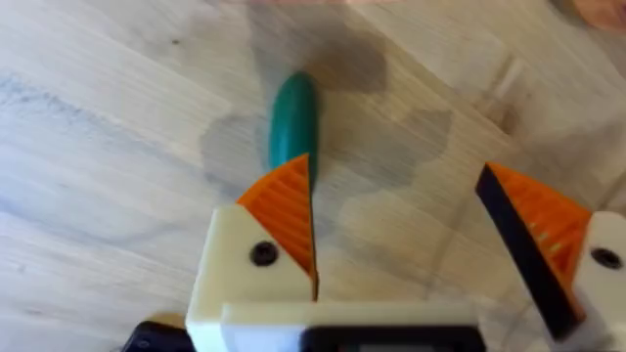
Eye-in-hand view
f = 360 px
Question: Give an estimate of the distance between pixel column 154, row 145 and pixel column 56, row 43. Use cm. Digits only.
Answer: 7.7

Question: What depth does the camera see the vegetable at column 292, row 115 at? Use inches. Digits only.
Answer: 8.7

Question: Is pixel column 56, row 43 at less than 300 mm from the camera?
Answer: yes

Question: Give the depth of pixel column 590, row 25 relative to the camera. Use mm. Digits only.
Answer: 278

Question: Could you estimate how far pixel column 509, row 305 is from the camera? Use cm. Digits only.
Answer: 36.6

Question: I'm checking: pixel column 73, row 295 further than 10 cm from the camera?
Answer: yes

